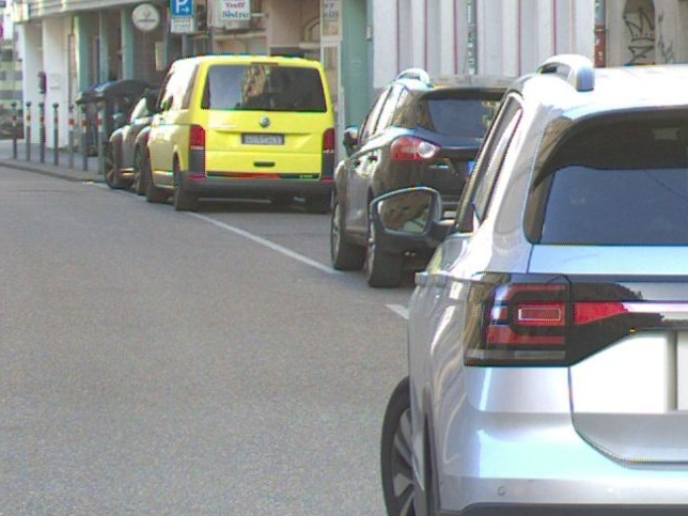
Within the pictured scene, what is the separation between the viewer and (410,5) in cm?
5155

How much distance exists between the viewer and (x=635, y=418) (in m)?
7.98

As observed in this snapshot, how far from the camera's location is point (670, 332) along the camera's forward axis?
26.1 ft

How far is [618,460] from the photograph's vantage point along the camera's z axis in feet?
26.2

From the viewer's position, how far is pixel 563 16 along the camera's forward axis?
41.3m

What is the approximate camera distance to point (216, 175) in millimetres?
44019

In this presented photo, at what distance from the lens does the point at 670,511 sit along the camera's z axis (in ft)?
25.9
